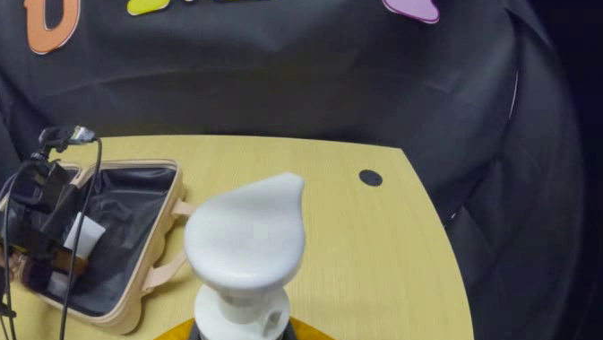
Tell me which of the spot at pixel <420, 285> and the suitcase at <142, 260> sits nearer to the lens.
the suitcase at <142, 260>
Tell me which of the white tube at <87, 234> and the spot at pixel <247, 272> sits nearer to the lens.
the spot at pixel <247, 272>
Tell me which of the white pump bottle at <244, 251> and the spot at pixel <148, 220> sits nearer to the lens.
the white pump bottle at <244, 251>
